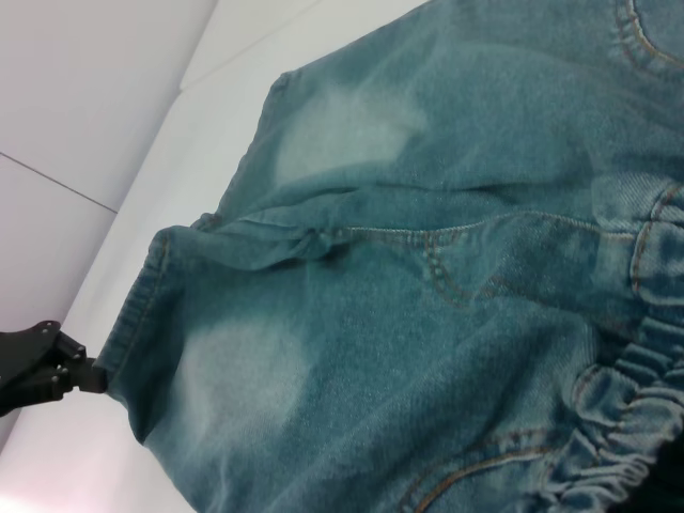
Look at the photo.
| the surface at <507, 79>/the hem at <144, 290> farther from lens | hem at <144, 290> |
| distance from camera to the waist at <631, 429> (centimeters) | 20.8 |
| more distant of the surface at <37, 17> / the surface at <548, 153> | surface at <37, 17> |
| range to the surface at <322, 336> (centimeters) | 37.5 |
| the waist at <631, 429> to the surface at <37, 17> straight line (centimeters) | 91.1 |
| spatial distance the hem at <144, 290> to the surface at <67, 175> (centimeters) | 44.4 |
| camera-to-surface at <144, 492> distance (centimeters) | 47.0 |
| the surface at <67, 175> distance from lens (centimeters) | 89.6 |
